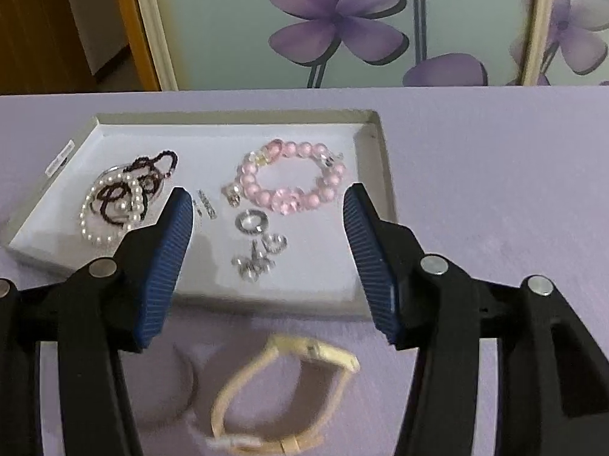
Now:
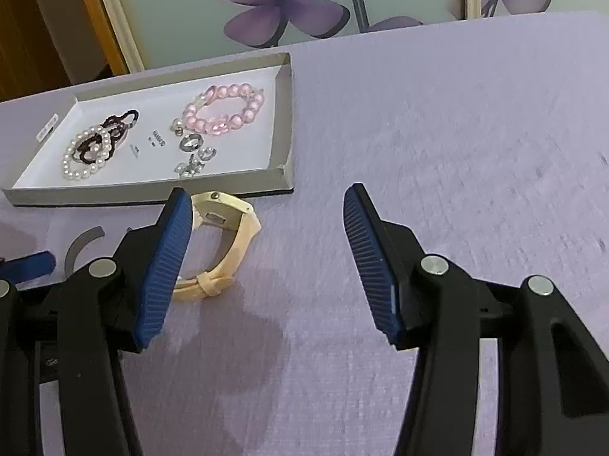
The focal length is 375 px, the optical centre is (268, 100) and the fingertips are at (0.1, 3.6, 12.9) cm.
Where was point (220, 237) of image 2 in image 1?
[298, 373]
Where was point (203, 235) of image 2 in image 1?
[276, 366]
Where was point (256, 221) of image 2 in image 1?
[356, 369]
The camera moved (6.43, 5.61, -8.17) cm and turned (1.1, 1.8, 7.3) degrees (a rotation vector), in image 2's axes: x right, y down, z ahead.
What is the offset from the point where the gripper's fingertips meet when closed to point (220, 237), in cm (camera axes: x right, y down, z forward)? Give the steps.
Same point in image 1: (298, 373)
Lens distortion: too large to triangulate
Depth by eye ≈ 24.6 cm
Right of the camera ≈ -3.3 cm
Down from the camera ≈ 9.5 cm
Offset = (right, down, depth) - fingertips = (-3.3, 9.5, 24.6) - (0.1, 3.6, 12.9) = (-3.4, 5.9, 11.7) cm
Between the fingers? no
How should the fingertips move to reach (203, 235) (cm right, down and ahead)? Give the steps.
Same point in image 1: (276, 366)
Lens distortion: too large to triangulate
Depth by eye ≈ 24.9 cm
Right of the camera ≈ -4.6 cm
Down from the camera ≈ 9.6 cm
Offset = (right, down, depth) - fingertips = (-4.6, 9.6, 24.9) - (0.1, 3.6, 12.9) = (-4.7, 6.0, 12.0) cm
Between the fingers? no
